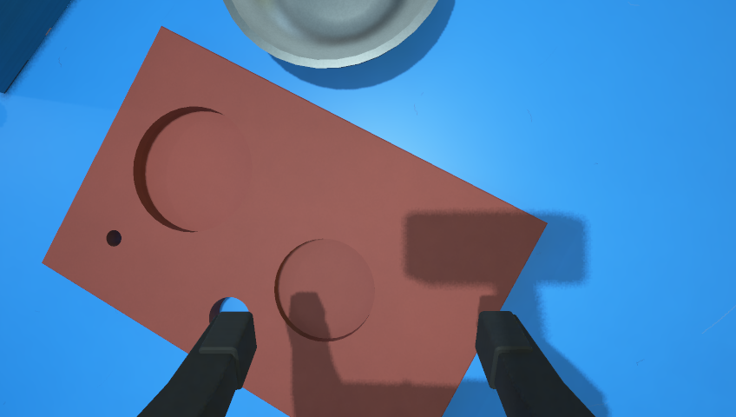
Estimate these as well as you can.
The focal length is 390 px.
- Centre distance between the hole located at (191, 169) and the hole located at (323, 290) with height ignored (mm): 73 millimeters
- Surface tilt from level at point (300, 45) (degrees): 44 degrees
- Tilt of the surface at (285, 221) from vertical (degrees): 90 degrees
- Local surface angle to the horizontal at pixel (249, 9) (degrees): 58 degrees
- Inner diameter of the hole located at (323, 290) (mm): 40 millimeters
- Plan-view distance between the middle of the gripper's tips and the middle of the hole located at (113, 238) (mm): 112 millimeters
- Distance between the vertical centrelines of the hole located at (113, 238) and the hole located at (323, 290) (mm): 91 millimeters
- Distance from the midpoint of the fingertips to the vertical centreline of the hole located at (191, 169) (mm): 92 millimeters
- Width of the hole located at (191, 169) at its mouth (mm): 51 millimeters
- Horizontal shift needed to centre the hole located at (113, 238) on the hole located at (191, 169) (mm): 44 millimeters
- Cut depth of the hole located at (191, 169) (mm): 7 millimeters
